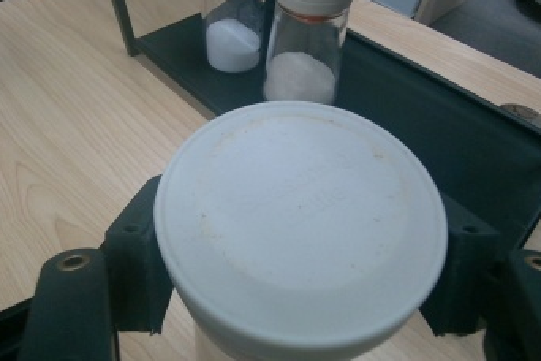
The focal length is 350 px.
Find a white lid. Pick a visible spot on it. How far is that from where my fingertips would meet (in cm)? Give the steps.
Where the fingertips would meet: at (280, 191), depth ≈ 11.2 cm
White lid: at (301, 220), depth ≈ 7.5 cm
Ahead = object depth - fingertip depth = 7.5 - 11.2 = -3.7 cm
Right of the fingertips ≈ 0.2 cm
Down from the fingertips ≈ 0.4 cm
Total distance = √(ahead² + right² + down²) = √((-3.7)² + 0.2² + 0.4²) = 3.7 cm
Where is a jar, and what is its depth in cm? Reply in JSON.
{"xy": [233, 5], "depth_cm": 35.0}
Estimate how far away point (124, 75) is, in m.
0.436
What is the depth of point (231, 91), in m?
0.395
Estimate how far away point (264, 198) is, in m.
0.079
